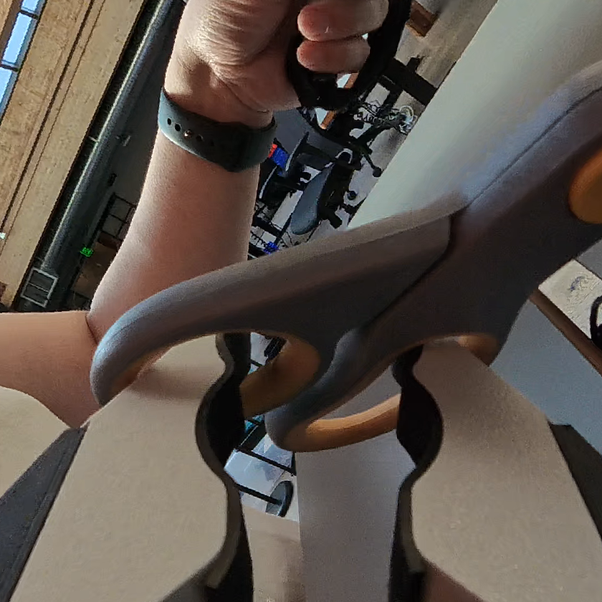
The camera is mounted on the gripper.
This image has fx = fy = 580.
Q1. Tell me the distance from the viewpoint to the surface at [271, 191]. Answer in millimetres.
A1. 4019 mm

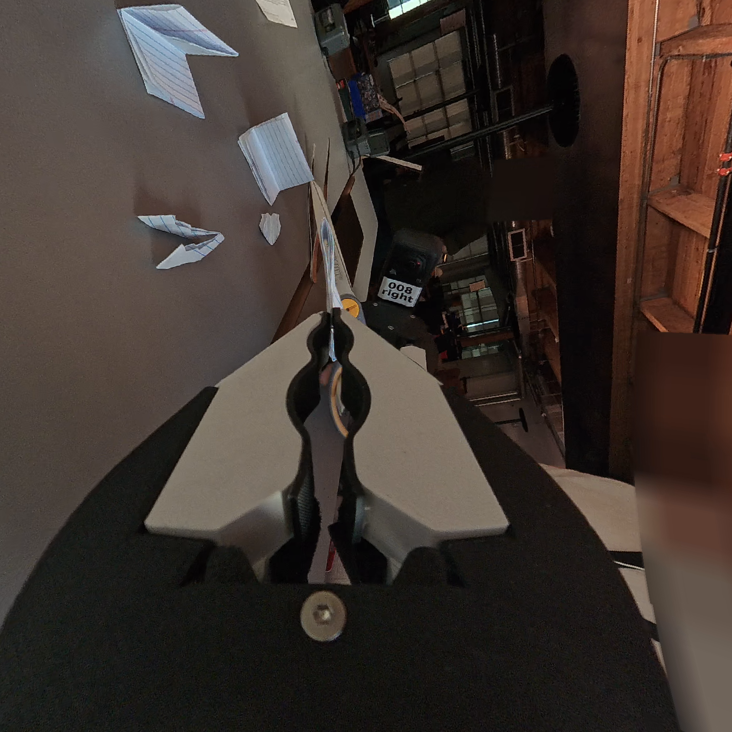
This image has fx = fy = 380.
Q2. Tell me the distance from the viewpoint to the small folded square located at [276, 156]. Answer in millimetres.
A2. 373 mm

